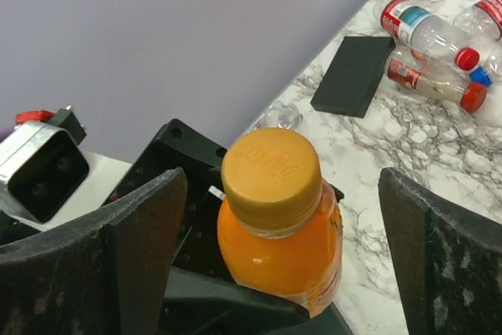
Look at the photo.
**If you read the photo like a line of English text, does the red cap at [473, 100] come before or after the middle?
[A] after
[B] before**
[A]

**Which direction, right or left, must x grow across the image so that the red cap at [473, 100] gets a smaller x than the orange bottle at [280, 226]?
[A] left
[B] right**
[A]

